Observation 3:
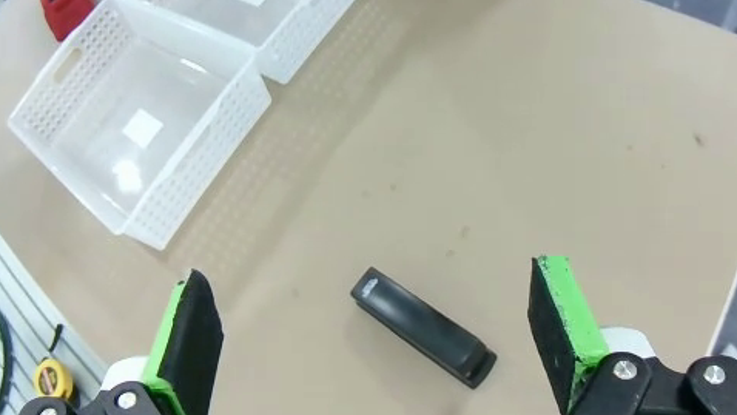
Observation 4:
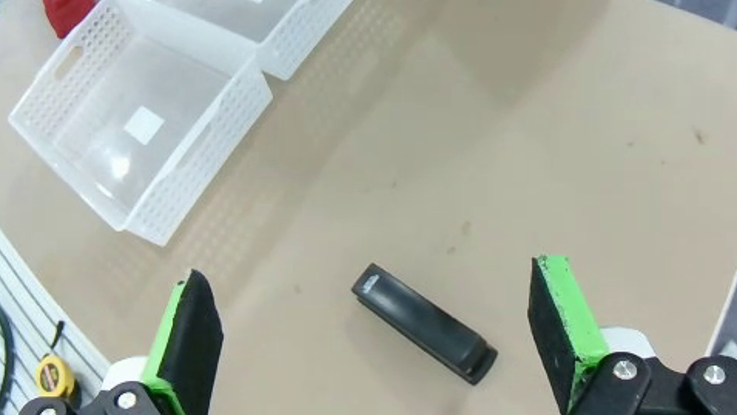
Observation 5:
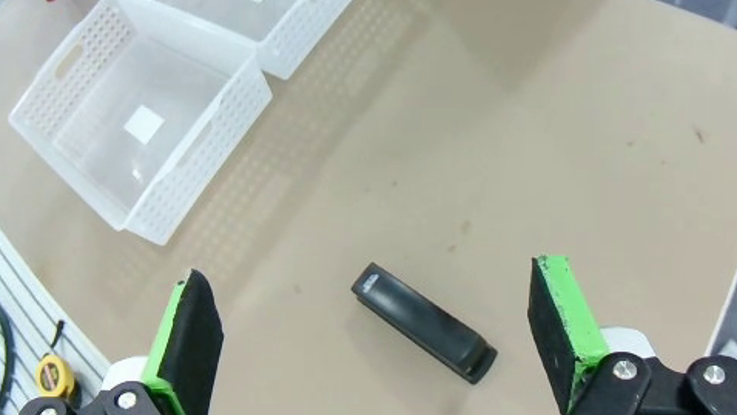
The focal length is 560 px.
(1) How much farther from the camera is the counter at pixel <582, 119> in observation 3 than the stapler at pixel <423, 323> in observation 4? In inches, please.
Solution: 4.1
